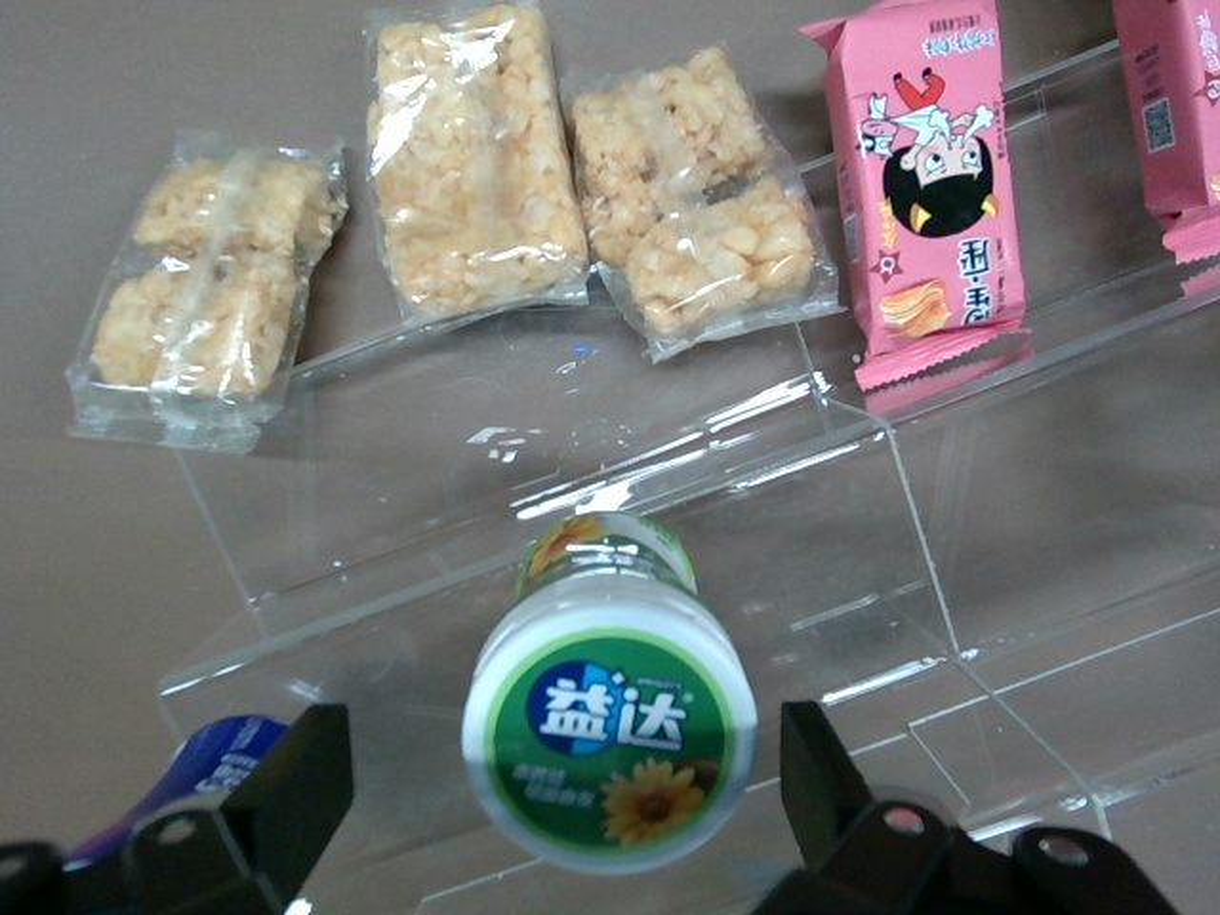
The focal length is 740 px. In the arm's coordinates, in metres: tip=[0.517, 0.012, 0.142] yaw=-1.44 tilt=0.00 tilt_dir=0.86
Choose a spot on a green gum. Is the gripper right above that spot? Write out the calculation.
Green gum: pixel (610, 715)
Where the gripper would land: (572, 710)
Offset right in the image ≈ 0.009 m
Offset up in the image ≈ 0.010 m
Image right, in the arm's axes = (cos(yaw), sin(yaw)) = (cos(-1.44), sin(-1.44)) = (0.130, -0.991)
Image up, in the arm's axes = (-sin(yaw), cos(yaw)) = (0.991, 0.130)
Move = offset right × image right + offset up × image up = 0.009 × (0.130, -0.991) + 0.010 × (0.991, 0.130) = (0.011, -0.008) m
Target = tip + move = (0.517, 0.012) + (0.011, -0.008) = (0.528, 0.004) m
Distance to move = √(0.011² + (-0.008)²) = 0.014 m
Lined up (within 0.02 m)? 0.014 < 0.02, so yes
